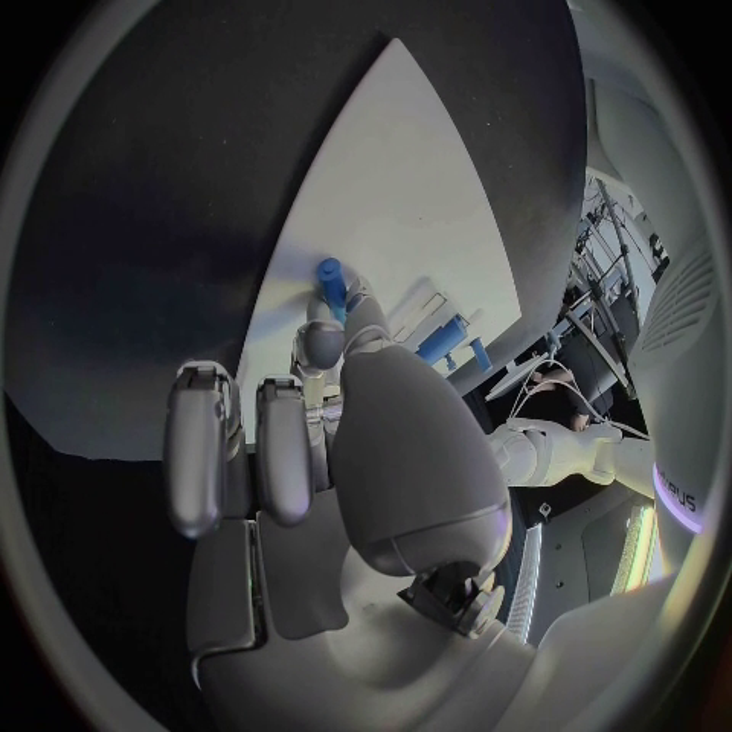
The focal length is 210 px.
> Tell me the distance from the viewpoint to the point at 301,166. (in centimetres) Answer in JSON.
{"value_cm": 7.1}
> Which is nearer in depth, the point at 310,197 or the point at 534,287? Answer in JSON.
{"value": "point at 310,197"}
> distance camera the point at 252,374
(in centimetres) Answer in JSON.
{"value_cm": 16.5}
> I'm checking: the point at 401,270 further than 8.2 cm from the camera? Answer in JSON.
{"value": true}
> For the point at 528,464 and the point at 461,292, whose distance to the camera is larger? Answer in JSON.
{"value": "point at 528,464"}
